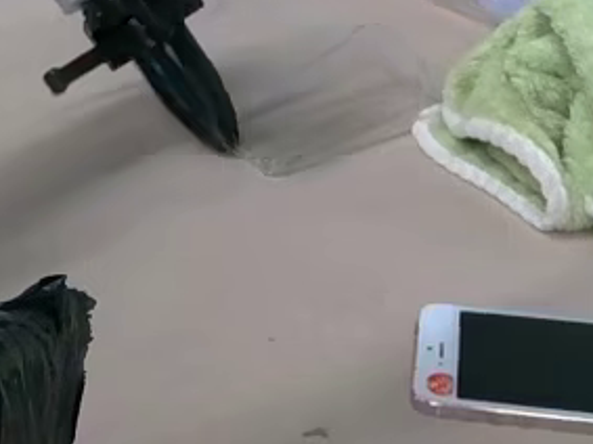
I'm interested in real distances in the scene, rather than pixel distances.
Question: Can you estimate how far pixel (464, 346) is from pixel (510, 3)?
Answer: 28.8 centimetres

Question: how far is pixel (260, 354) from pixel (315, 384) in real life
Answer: 2.6 centimetres

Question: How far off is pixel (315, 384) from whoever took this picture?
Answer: 29.6 centimetres

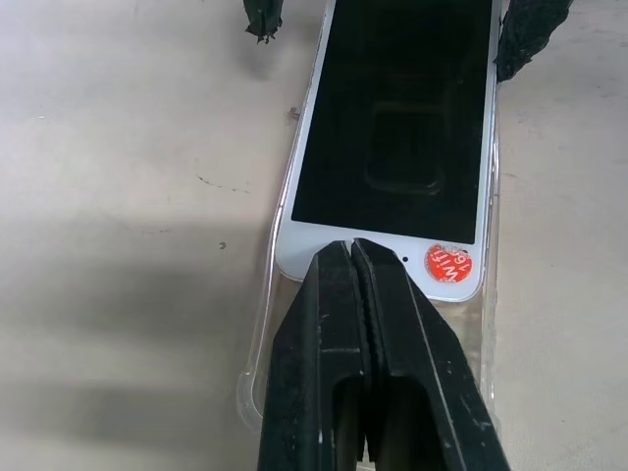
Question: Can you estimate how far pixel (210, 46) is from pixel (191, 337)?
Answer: 11.3 centimetres

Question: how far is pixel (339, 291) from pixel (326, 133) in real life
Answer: 6.5 centimetres

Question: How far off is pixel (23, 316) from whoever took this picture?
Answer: 12.1 centimetres

